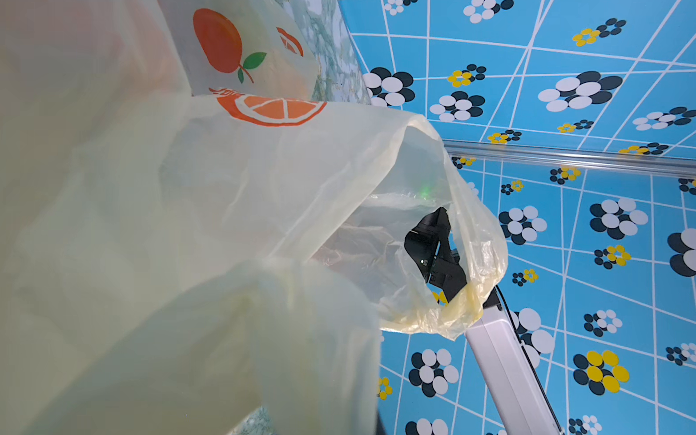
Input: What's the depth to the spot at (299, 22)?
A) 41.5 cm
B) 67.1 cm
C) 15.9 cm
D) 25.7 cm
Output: A
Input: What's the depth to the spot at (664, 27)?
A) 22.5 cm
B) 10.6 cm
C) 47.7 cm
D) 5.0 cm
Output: C
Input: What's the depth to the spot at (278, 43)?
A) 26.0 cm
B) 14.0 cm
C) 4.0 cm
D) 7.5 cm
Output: A
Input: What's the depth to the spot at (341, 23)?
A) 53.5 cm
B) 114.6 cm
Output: A
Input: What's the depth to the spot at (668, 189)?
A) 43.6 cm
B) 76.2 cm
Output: B
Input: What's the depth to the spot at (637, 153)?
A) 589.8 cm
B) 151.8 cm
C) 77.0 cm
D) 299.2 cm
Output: C
